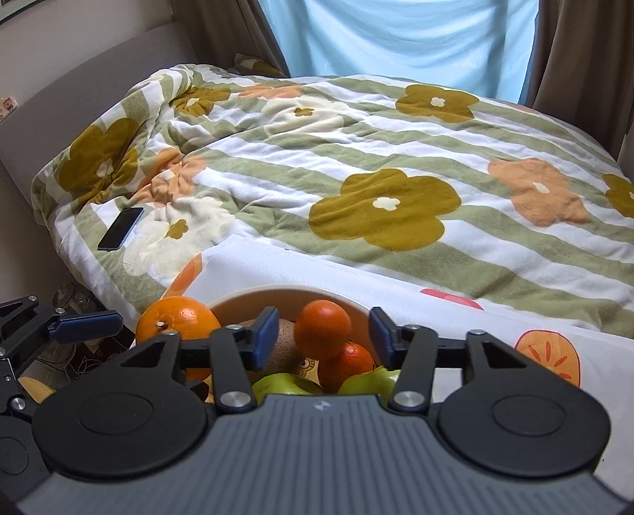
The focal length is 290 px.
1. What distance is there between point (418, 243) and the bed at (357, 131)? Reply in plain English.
Around 0.439 m.
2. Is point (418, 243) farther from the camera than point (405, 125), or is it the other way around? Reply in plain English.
Point (405, 125) is farther.
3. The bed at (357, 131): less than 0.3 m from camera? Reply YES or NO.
NO
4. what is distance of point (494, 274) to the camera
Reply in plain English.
Around 0.429 m.
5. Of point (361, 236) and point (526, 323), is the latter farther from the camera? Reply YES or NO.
NO
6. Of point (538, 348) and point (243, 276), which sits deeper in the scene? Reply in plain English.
That would be point (243, 276).
